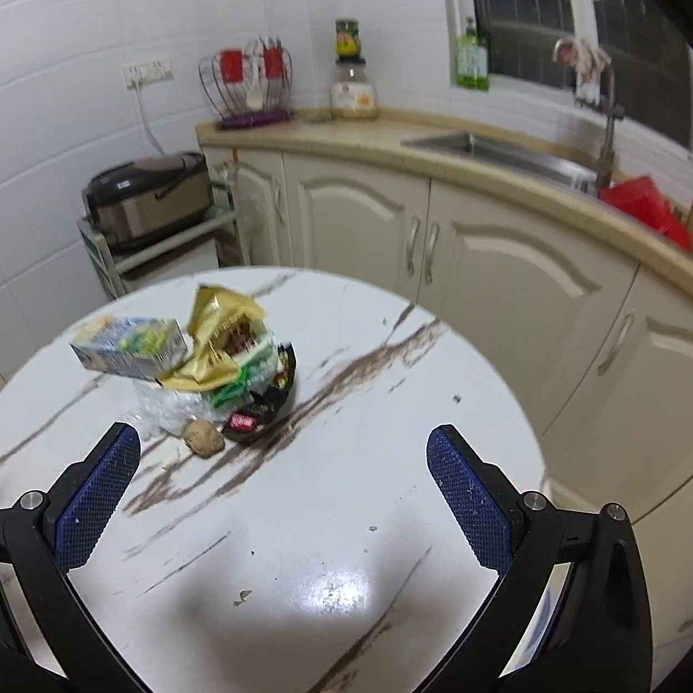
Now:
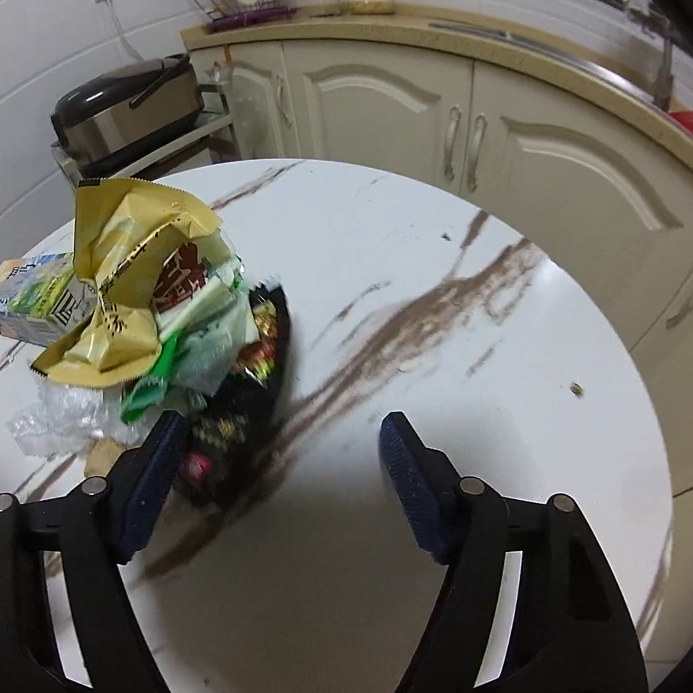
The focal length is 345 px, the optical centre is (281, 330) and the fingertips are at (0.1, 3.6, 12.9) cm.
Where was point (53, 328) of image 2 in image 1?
[155, 362]
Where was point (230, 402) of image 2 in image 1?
[270, 398]
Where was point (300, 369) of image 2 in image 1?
[300, 389]
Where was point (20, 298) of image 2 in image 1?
[126, 342]
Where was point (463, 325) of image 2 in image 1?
[388, 368]
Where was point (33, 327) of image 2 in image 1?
[135, 361]
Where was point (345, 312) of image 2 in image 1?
[324, 363]
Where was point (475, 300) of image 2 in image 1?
[397, 355]
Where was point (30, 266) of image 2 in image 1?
[124, 324]
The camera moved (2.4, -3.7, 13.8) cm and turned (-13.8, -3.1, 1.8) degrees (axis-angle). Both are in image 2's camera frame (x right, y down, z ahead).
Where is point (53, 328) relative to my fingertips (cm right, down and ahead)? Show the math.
Same point in image 1: (155, 362)
Lens distortion: too large to triangulate
Estimated depth ~ 15.1 cm
Right of the camera ~ -11.9 cm
Down from the camera ~ -0.1 cm
Offset = (right, down, depth) - fingertips = (-11.9, -0.1, 15.1) - (0.1, 3.6, 12.9) = (-12.0, -3.7, 2.2) cm
Would closing now pinch that exact spot? no
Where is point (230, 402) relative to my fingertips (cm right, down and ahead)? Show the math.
Same point in image 1: (270, 398)
Lens distortion: small
Corrected for the turn = (270, 398) rotated by (13.8, 3.1, -1.8) degrees = (290, 314)
Disparity in y = 314 - 402 = -88 px
Pixels from centre = 314 - 330 = -16 px
Depth = (focal length * move down - pixels from centre * move ahead) / disparity = (345 * (-3.7) - (-16) * 13.8) / (-88) = (-1276.5 - (-220.8)) / (-88) = -1055.7 / (-88) = 12.0 cm
Right of the camera = (x - centre x) * depth / focal length = (230 - 281) * 12.0 / 345 = -1.8 cm
Down from the camera = (y - centre y) * depth / focal length = (402 - 330) * 12.0 / 345 = 2.5 cm
Offset = (right, down, depth) - fingertips = (-1.8, 2.5, 12.0) - (0.1, 3.6, 12.9) = (-1.9, -1.1, -0.9) cm
Would closing now pinch that exact spot? maybe
